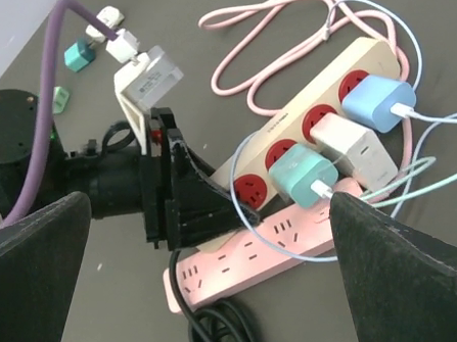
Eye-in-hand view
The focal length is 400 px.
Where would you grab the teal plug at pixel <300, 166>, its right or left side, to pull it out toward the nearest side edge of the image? Right
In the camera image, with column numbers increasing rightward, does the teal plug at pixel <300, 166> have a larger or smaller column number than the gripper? Larger
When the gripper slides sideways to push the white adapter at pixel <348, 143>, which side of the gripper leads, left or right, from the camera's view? Right
